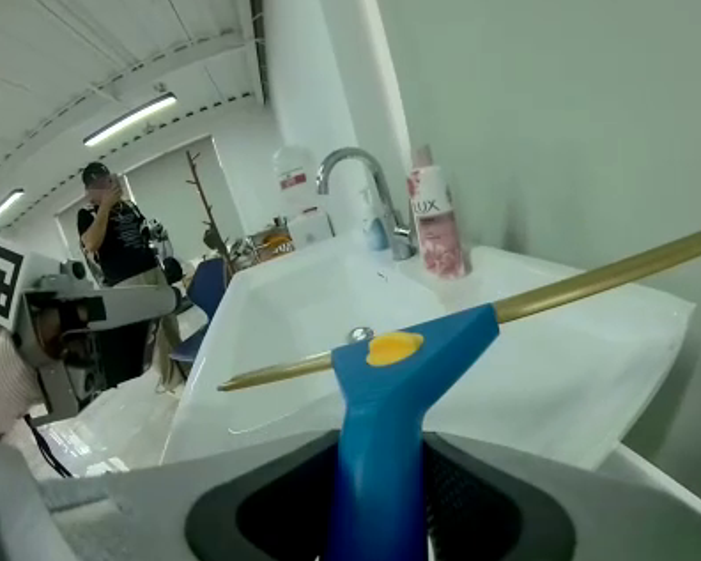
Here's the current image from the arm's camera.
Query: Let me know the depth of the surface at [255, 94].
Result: 356.9 cm
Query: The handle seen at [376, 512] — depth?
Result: 7.1 cm
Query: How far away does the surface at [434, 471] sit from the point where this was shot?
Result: 8.0 cm
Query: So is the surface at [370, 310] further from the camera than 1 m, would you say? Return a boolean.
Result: False
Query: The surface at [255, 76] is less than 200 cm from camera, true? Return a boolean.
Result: False
